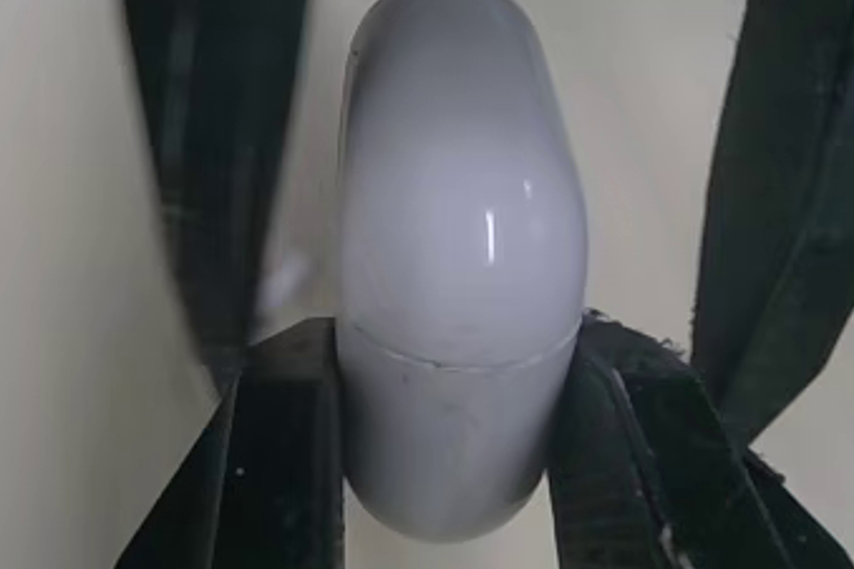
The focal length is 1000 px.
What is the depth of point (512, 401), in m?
0.08
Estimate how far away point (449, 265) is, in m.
0.07
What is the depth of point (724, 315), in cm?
9.3
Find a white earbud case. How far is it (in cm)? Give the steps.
Pixel: (457, 240)
Edge pixels: (339, 257), (586, 261)
Span in the image = sqrt((586 - 339)**2 + (261 - 257)**2) = 247 px
Physical span ~ 2.0 cm
Distance from the camera = focal length * physical span / span in the image = 1000 * 2.0 / 247 = 8.1 cm
